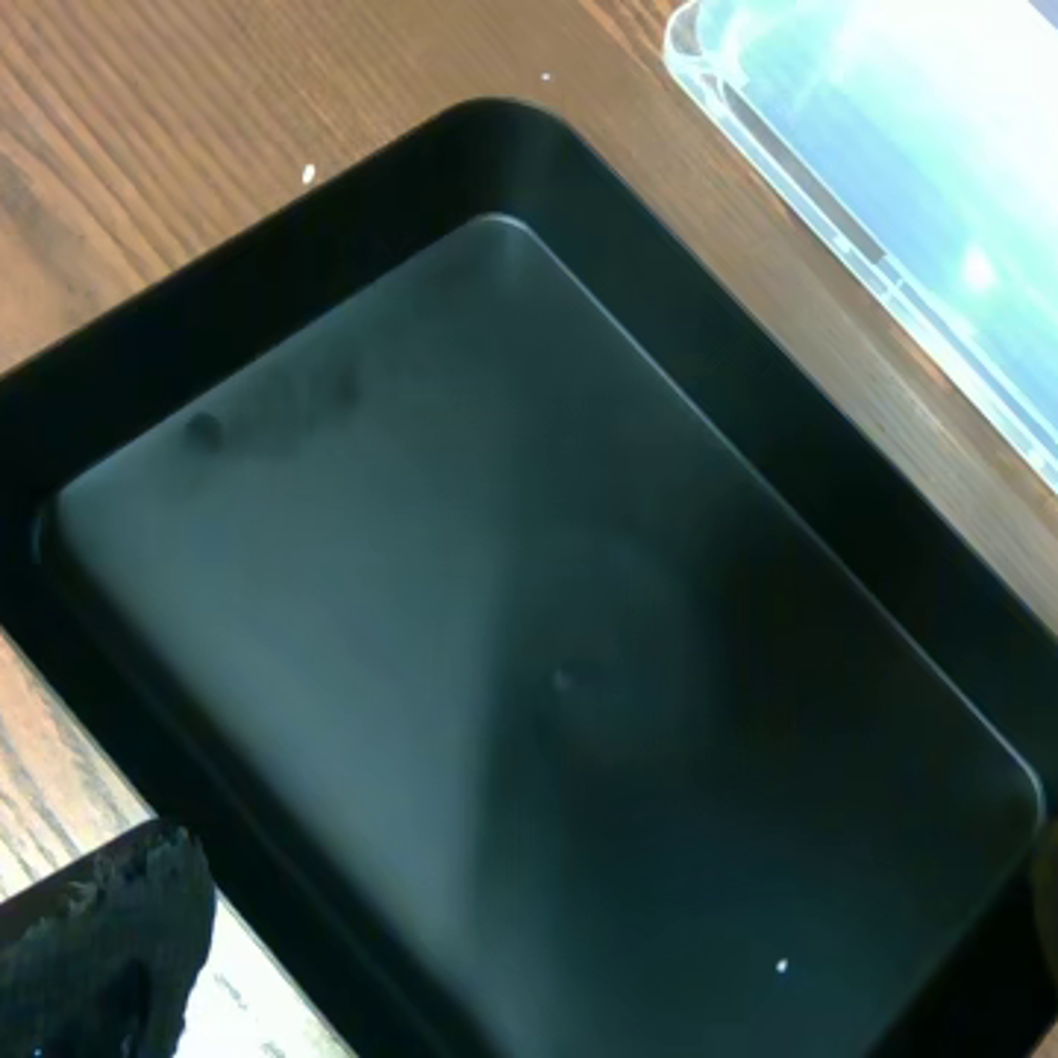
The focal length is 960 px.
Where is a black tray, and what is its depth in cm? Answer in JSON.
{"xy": [495, 606], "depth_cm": 25.8}
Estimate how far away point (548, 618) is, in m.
0.260
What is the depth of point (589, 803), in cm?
24.7
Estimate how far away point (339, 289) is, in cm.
27.1
